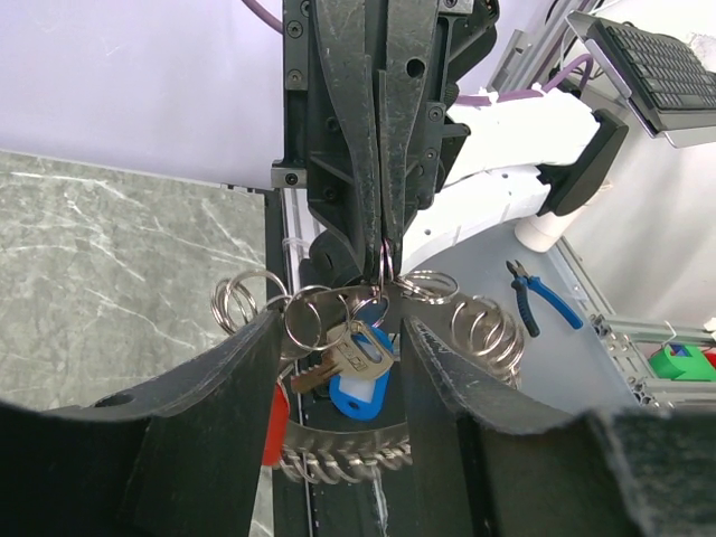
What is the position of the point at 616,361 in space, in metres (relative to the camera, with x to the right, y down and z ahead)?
(0.409, 0.142, 0.681)

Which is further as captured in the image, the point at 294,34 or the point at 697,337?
the point at 697,337

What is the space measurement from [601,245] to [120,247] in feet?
4.231

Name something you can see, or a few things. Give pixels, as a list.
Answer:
- blue plastic tag (360, 394)
- red tag (278, 423)
- small split rings (241, 302)

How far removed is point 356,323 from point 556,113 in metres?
0.337

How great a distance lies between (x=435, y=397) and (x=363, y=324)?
7.0 cm

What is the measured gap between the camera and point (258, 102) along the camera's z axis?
614 mm

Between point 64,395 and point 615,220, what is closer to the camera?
point 64,395

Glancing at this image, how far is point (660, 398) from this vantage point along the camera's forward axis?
0.631 metres

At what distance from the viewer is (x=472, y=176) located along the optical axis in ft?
1.480

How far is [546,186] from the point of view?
1.503 ft

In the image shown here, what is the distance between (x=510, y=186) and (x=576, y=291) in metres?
0.419

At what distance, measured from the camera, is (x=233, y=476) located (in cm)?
9.6

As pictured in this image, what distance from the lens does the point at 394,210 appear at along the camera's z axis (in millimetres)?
142

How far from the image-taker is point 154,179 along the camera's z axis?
60.9 centimetres

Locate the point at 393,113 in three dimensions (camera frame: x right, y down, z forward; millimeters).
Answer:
(13, -55, 154)

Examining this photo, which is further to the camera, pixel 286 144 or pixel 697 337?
pixel 697 337

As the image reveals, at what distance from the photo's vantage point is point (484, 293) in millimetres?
680
